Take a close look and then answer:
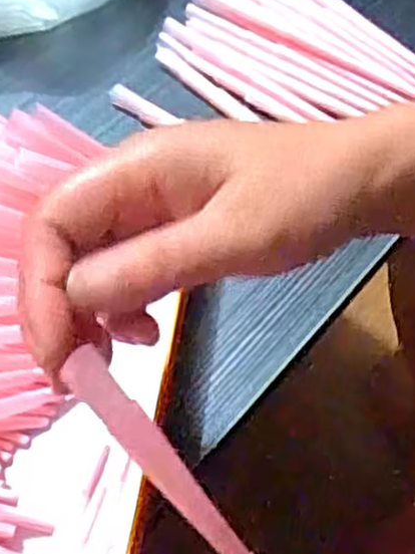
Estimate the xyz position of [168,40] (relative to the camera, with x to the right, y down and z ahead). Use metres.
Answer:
(-0.027, -0.166, 0.524)

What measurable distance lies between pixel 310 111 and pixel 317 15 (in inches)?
3.64

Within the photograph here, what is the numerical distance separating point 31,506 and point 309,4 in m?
0.384

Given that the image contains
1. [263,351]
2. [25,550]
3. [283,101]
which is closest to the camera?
[25,550]

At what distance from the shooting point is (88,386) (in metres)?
0.231

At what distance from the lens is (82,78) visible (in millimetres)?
527

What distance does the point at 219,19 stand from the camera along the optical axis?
1.751 feet

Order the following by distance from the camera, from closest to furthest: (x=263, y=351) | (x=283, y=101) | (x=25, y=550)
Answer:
(x=25, y=550) < (x=263, y=351) < (x=283, y=101)

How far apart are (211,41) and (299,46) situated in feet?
0.202

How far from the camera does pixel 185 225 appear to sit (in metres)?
0.250

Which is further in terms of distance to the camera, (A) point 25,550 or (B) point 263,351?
(B) point 263,351

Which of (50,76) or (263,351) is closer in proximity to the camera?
(263,351)

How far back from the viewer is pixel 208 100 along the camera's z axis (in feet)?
1.661

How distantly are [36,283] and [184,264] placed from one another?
4.9 centimetres

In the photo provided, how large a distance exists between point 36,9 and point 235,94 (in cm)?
14.9

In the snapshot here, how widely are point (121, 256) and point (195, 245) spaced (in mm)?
24

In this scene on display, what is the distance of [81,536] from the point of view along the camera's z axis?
1.182ft

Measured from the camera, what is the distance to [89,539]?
0.360m

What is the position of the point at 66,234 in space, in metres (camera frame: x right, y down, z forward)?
(-0.047, -0.014, 0.254)

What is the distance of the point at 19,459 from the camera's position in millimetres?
379

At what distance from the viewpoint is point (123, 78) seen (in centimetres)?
52.6

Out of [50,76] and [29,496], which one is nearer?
[29,496]

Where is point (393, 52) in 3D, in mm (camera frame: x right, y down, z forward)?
(130, -157, 523)
